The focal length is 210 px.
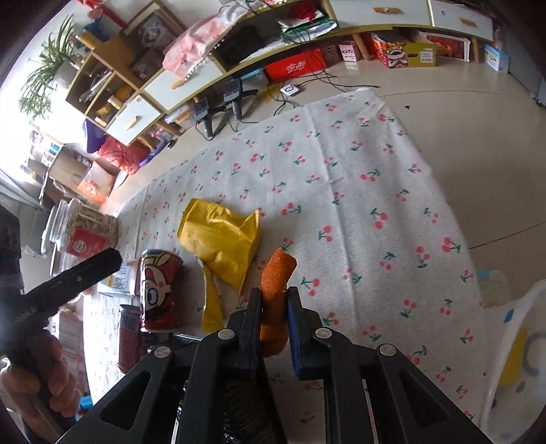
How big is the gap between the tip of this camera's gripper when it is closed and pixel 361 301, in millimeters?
60

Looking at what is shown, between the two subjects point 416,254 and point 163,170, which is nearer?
point 416,254

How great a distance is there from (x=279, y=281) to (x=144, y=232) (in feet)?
0.87

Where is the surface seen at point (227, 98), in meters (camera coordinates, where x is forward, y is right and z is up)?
(0.746, -0.203, 0.613)

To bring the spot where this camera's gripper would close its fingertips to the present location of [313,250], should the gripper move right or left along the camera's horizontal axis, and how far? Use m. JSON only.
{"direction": "right", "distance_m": 0.029}

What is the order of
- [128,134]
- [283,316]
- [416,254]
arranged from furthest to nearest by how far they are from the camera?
1. [128,134]
2. [416,254]
3. [283,316]

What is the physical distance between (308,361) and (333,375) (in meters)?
0.01

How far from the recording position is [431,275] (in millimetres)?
120

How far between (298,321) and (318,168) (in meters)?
0.14

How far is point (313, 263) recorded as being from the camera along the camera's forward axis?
0.16 meters

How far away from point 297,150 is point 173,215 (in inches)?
6.97

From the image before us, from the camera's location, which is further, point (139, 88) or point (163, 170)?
point (163, 170)

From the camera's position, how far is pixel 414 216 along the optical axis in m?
0.14

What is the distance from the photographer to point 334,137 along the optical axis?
0.608 ft

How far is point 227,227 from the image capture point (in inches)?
7.56

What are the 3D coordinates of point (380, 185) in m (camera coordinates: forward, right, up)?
(0.155, 0.088, 0.045)

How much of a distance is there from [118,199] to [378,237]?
1.64 meters

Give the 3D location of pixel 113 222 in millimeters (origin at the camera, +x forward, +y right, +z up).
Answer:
(334, -327, 37)

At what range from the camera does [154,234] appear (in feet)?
0.88

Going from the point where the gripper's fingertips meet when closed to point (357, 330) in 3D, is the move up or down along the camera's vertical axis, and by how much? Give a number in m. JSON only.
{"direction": "down", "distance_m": 0.026}

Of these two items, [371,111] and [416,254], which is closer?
[416,254]

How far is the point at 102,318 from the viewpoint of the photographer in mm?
286

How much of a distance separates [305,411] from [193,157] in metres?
0.33

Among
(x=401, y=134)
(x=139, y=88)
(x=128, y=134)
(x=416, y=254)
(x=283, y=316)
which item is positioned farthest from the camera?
(x=128, y=134)

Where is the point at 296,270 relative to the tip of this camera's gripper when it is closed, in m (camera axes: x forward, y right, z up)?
(0.034, 0.016, 0.013)

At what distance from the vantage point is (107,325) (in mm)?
270

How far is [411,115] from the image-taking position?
1.552 feet
